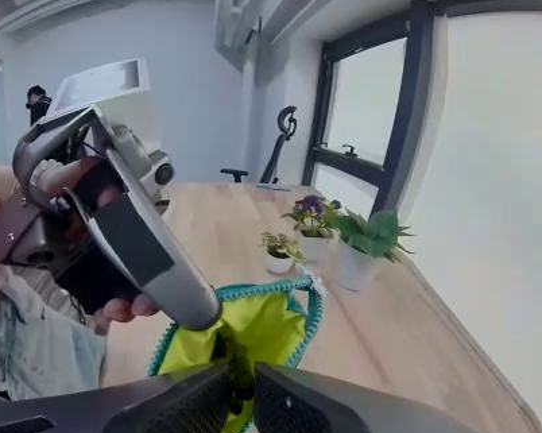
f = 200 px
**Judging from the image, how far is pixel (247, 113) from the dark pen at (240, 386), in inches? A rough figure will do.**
Around 96in, point to point.

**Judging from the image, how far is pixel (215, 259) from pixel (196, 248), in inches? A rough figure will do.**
Around 3in, point to point.

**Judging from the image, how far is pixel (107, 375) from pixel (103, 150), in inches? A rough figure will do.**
Around 11in, point to point.

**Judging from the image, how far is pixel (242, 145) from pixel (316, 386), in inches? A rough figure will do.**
Around 98in, point to point.

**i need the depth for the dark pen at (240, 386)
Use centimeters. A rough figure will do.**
It's about 9cm away.

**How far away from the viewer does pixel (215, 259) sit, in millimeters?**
Depth: 440mm.

